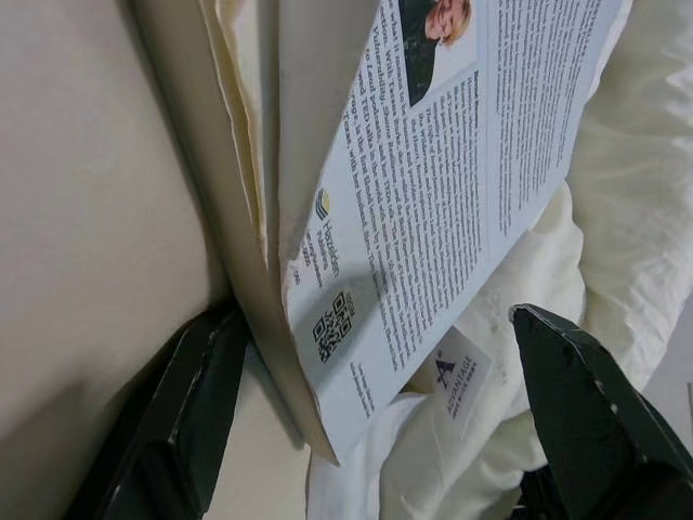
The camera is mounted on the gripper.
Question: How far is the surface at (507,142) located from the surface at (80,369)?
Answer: Around 5.3 in, point to point.

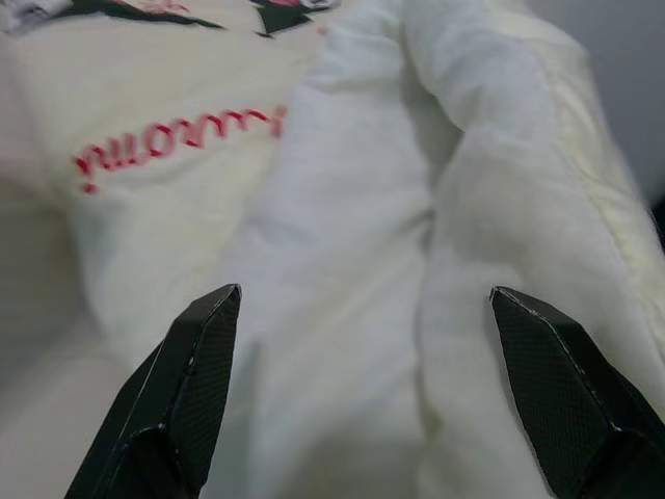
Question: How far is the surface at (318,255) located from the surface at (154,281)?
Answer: Around 3.7 in, point to point.

